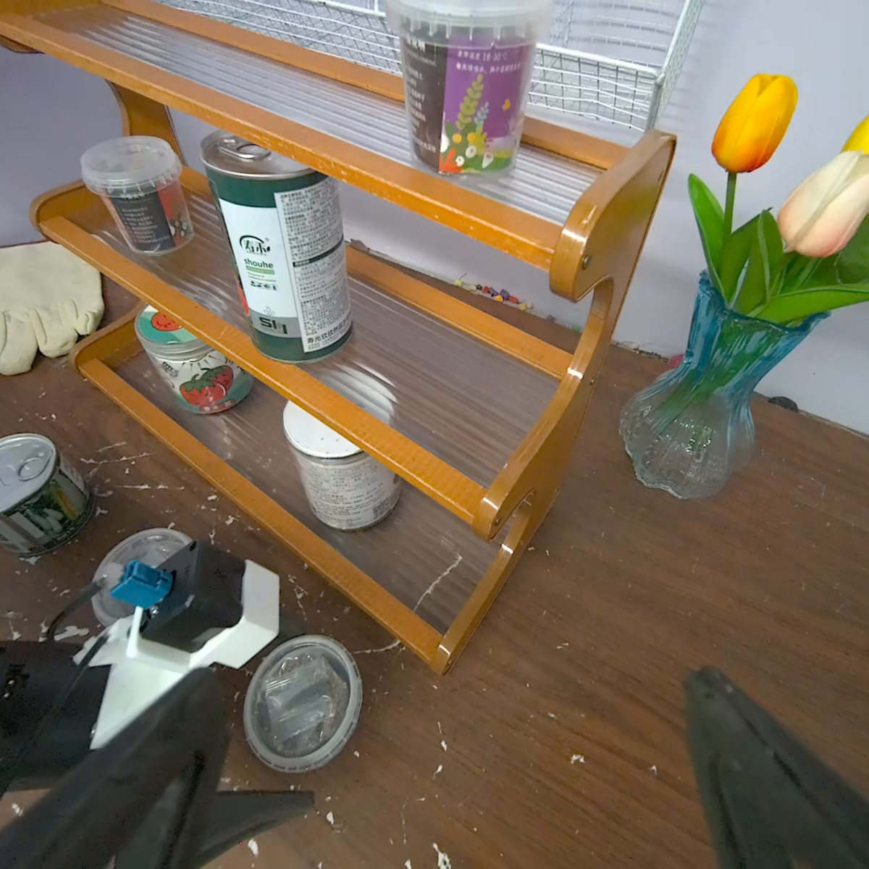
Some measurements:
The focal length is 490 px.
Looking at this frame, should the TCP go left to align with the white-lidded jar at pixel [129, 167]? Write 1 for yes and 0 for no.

1

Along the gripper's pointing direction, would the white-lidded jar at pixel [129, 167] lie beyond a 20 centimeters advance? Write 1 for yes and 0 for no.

1

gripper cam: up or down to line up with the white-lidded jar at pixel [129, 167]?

up

